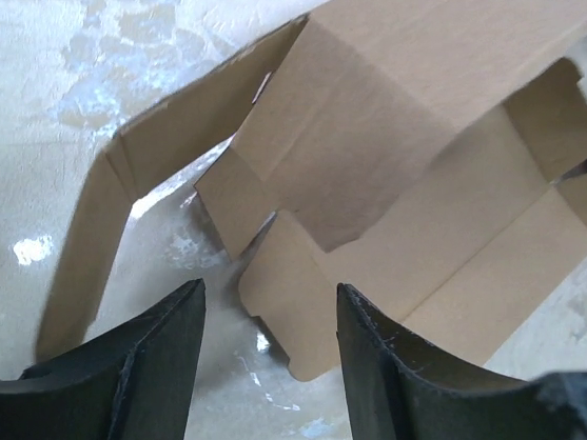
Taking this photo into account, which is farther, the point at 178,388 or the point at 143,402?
the point at 178,388

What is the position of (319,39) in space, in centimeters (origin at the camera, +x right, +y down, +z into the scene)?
(0.6, -4.4, 9.9)

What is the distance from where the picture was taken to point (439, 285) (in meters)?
0.243

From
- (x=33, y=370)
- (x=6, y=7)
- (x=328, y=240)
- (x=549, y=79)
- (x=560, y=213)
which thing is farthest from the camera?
(x=560, y=213)

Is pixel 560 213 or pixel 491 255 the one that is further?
pixel 560 213

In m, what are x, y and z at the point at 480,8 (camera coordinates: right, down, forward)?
(0.046, -0.052, 0.100)

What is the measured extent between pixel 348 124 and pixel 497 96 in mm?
32

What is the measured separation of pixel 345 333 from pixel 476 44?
0.085 m

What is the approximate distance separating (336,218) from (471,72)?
0.144ft

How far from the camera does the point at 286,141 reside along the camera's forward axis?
0.107 metres

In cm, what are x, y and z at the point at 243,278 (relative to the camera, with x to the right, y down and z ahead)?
(-2.5, 2.9, 20.6)

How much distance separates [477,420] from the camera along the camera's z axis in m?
0.046

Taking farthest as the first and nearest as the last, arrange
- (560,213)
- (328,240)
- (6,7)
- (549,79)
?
(560,213)
(549,79)
(6,7)
(328,240)

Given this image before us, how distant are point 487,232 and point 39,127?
0.252 m

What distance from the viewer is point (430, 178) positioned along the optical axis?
246 millimetres

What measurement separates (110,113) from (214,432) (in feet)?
0.528

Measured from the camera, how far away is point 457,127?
82 millimetres

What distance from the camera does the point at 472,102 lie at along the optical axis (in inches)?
3.34

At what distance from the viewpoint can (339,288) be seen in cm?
13.8

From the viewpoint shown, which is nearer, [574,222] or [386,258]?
[386,258]

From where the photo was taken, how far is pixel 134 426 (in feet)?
0.260

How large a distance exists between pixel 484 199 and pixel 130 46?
221mm

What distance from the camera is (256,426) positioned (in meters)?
0.201
